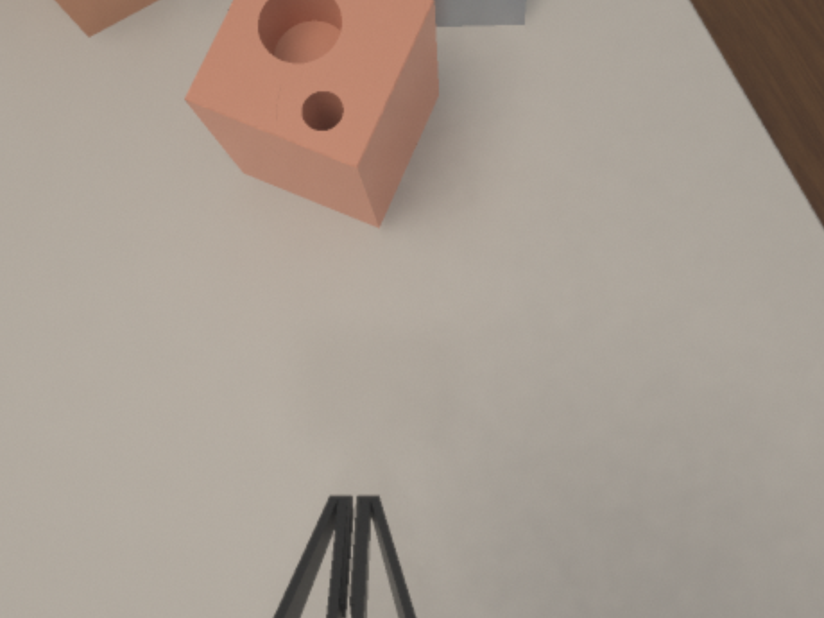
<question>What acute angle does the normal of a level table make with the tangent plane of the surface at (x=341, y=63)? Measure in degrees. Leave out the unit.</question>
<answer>90</answer>
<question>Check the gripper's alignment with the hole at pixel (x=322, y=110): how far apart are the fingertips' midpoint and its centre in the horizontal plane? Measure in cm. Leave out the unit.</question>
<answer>12.5</answer>
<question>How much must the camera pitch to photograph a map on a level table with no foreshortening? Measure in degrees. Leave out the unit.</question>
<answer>11</answer>
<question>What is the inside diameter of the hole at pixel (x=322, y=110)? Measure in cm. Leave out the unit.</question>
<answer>1.4</answer>
